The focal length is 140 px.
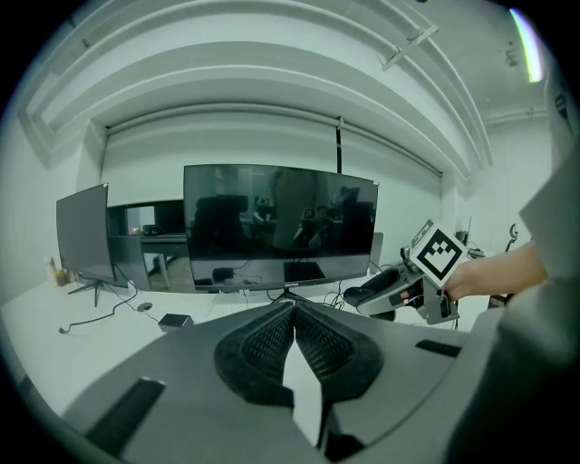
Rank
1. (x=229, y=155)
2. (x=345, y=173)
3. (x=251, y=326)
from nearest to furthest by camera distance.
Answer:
1. (x=251, y=326)
2. (x=229, y=155)
3. (x=345, y=173)

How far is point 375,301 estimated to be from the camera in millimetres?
185

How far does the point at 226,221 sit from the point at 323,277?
35.3 cm

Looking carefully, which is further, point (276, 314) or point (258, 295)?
point (258, 295)

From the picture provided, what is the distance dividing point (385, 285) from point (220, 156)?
915 millimetres

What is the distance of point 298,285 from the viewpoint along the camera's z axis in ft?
1.42

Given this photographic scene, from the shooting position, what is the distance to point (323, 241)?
42.2 cm

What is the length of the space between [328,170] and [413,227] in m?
1.12

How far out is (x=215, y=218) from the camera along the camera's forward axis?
1.110ft

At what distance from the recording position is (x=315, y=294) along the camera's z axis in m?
0.54

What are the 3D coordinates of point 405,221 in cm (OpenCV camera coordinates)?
(109.0, -10.9, 108.5)

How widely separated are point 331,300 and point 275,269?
27.7 cm

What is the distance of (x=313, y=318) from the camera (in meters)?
0.08

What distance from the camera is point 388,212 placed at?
101.0cm

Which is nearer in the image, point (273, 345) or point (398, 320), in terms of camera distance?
point (273, 345)

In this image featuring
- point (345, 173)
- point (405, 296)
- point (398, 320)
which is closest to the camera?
point (405, 296)

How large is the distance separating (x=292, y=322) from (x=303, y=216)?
31.8 centimetres

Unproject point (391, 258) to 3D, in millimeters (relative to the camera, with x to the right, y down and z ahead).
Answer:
(919, 239, 1091)

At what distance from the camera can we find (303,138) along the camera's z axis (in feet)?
2.52

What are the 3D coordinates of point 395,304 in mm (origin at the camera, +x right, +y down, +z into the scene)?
(158, 109, 164)

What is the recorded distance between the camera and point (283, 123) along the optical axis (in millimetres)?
725

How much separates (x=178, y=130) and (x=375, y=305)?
1173 mm
